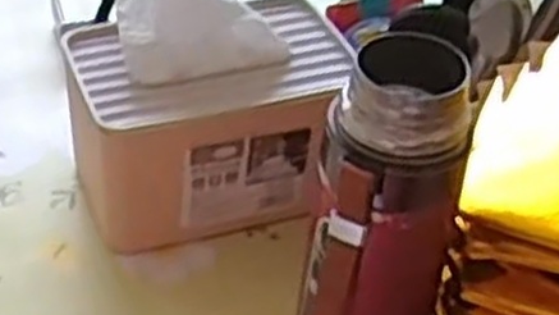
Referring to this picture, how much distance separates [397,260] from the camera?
47.5 centimetres

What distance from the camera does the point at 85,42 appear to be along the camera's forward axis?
24.46 inches

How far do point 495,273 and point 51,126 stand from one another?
13.59 inches

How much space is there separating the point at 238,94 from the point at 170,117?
48 millimetres

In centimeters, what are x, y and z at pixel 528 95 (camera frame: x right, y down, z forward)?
(12.6, -3.1, 53.8)

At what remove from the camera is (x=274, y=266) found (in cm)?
62.1

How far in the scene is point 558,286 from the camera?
481 mm

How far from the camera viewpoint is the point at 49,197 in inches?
26.13

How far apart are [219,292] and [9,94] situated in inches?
9.67

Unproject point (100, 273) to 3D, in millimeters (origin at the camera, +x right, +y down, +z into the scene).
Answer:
(-108, 70, 612)

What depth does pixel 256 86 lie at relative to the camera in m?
0.62

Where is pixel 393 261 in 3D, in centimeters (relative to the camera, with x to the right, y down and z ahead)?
(5.2, 4.8, 47.4)

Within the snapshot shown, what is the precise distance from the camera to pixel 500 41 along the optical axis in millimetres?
633

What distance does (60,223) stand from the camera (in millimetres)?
647

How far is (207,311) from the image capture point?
592mm

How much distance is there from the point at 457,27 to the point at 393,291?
0.624ft

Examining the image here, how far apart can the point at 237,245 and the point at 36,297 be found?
0.13 m
